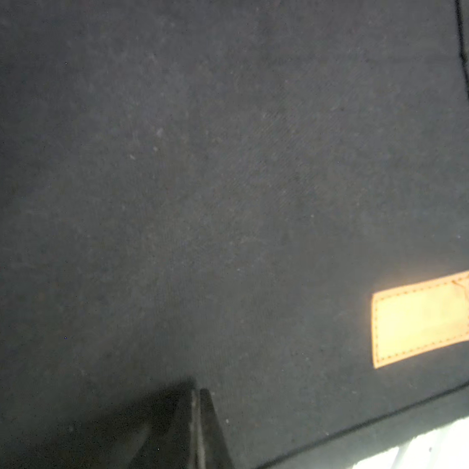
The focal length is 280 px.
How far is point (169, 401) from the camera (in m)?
0.092
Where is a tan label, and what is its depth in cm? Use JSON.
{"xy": [420, 313], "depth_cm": 11.6}
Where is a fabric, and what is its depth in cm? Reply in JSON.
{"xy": [120, 198], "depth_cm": 8.2}
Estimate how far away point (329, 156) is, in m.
0.100
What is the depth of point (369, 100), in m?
0.104
